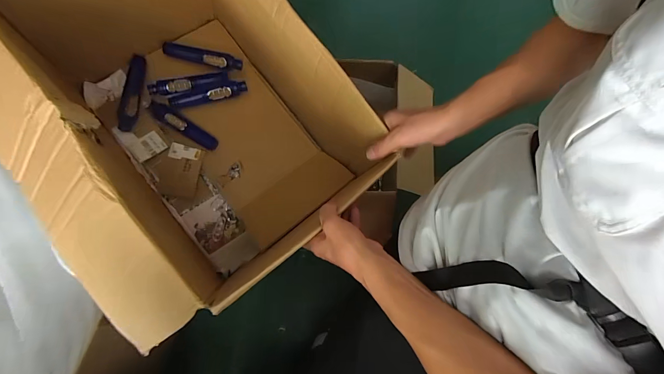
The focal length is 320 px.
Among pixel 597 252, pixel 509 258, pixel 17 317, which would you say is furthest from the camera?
pixel 17 317

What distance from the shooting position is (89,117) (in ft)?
1.45

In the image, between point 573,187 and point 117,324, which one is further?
point 117,324

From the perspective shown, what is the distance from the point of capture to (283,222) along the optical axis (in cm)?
73.4

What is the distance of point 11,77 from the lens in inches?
16.63

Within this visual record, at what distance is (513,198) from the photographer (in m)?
0.32

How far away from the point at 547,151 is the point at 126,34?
795mm

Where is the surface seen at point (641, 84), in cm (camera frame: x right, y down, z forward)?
(18.4, -6.1, 19.0)

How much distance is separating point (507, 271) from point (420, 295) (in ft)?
0.35

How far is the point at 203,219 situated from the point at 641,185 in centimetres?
69.9

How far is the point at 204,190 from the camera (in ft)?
2.37

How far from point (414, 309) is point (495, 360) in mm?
86

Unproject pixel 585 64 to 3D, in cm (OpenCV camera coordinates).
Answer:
(31.5, -15.2, 39.8)

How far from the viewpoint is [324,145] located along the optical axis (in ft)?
2.46

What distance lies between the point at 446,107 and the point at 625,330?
1.005ft

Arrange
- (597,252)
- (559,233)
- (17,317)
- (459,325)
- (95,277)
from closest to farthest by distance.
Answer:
1. (597,252)
2. (559,233)
3. (459,325)
4. (95,277)
5. (17,317)

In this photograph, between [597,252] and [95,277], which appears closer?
[597,252]

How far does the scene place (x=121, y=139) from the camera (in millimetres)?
686

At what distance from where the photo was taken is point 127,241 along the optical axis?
1.374 ft

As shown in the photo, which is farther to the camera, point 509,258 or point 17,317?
point 17,317

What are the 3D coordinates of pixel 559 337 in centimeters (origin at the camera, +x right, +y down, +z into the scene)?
(19.3, 12.8, 27.2)

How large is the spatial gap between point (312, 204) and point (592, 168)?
0.58 m

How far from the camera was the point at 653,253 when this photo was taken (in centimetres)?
20.9
